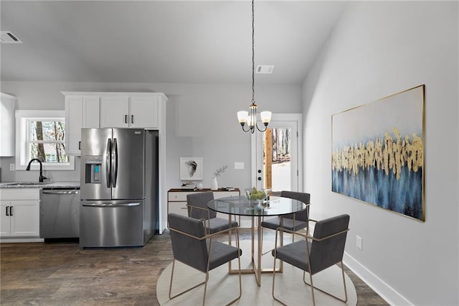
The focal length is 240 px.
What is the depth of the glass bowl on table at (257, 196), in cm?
264.8
